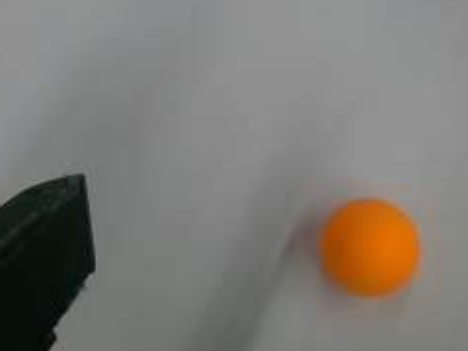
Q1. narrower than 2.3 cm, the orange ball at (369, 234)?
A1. no

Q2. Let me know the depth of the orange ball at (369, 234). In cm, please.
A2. Its depth is about 16.4 cm.

